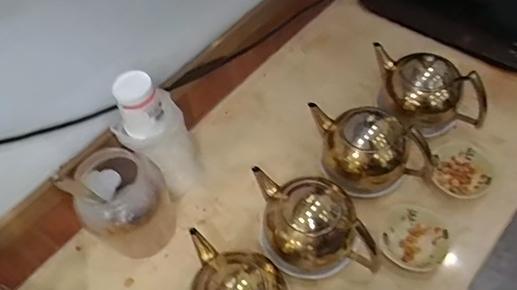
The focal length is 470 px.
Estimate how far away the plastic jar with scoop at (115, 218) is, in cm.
69.9
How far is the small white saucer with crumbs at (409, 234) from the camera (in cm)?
70.1
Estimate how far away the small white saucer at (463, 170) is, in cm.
75.0
